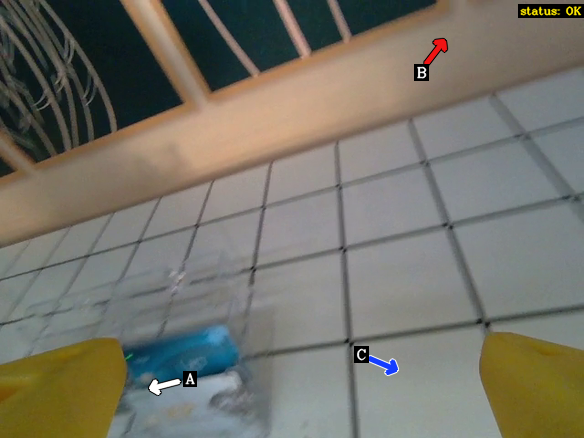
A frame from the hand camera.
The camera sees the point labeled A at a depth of 0.261 m.
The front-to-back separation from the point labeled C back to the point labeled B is 0.178 m.
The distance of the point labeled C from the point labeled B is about 0.388 m.
